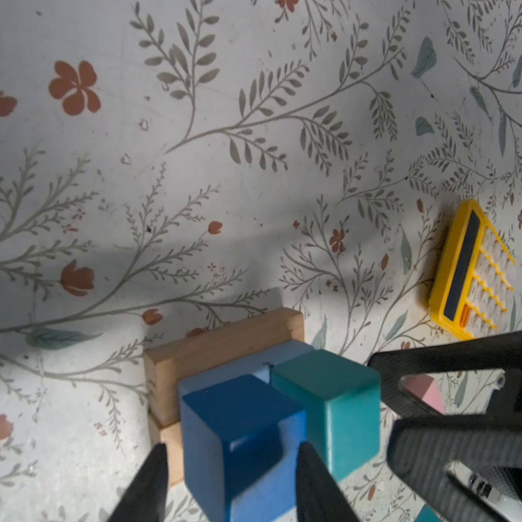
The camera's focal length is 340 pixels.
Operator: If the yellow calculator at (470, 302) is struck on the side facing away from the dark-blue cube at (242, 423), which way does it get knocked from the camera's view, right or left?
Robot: left
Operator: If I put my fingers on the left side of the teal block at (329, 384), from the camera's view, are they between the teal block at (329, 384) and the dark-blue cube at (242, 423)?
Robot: yes
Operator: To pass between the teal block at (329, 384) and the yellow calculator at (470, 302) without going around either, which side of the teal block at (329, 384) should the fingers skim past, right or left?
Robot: right
